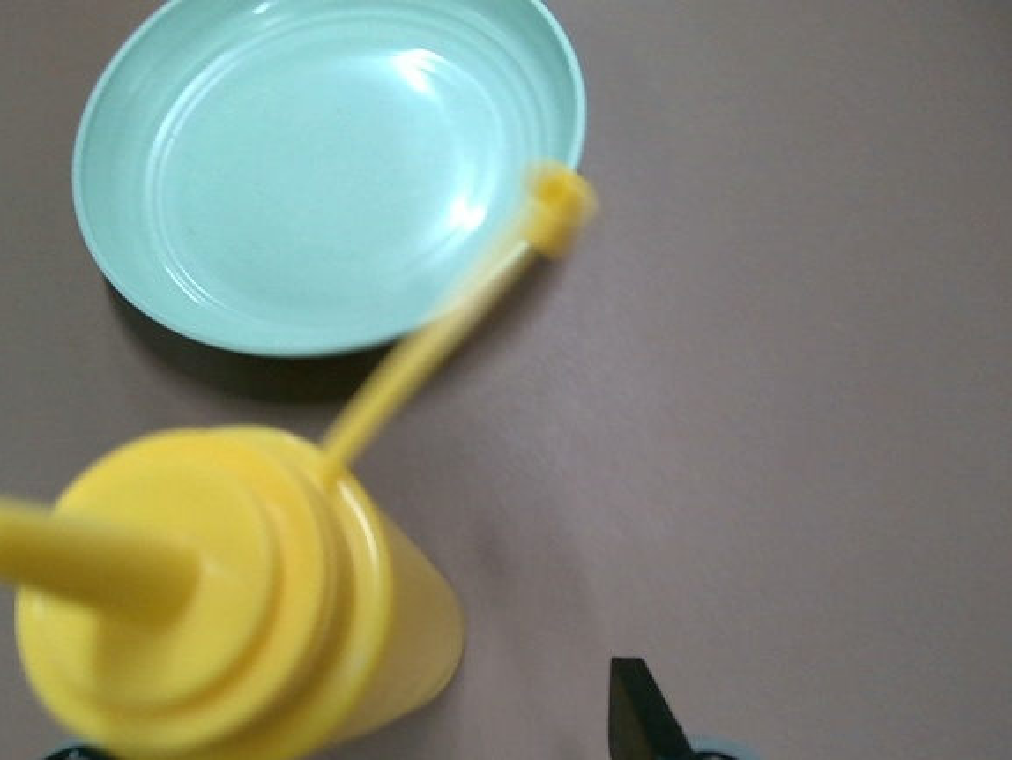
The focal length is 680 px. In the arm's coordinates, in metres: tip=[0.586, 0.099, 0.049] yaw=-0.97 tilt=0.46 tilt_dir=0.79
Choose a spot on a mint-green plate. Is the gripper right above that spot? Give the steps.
Mint-green plate: at (323, 159)
Going straight down, the gripper lands at: (423, 674)
Gap right in the picture: about -0.051 m
Gap up in the picture: about 0.200 m
Picture right, in the arm's axes = (cos(yaw), sin(yaw)) = (cos(-0.97), sin(-0.97)) = (0.565, -0.825)
Picture up, in the arm's axes = (-sin(yaw), cos(yaw)) = (0.825, 0.565)
Move = gap right * picture right + gap up * picture up = -0.051 * (0.565, -0.825) + 0.200 * (0.825, 0.565) = (0.136, 0.155) m
Target = tip + move = (0.586, 0.099) + (0.136, 0.155) = (0.722, 0.254) m
Length of the move = sqrt(0.136^2 + 0.155^2) = 0.206 m
Lined up (within 0.02 m)? 0.206 >= 0.02, so no
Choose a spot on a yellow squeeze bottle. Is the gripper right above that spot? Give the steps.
Yellow squeeze bottle: at (235, 600)
Going straight down, the gripper lands at: (423, 674)
Gap right in the picture: about -0.009 m
Gap up in the picture: about 0.010 m
Picture right, in the arm's axes = (cos(yaw), sin(yaw)) = (cos(-0.97), sin(-0.97)) = (0.565, -0.825)
Picture up, in the arm's axes = (-sin(yaw), cos(yaw)) = (0.825, 0.565)
Move = gap right * picture right + gap up * picture up = -0.009 * (0.565, -0.825) + 0.010 * (0.825, 0.565) = (0.003, 0.013) m
Target = tip + move = (0.586, 0.099) + (0.003, 0.013) = (0.589, 0.112) m
Length of the move = sqrt(0.003^2 + 0.013^2) = 0.013 m
Lined up (within 0.02 m)? 0.013 < 0.02, so yes
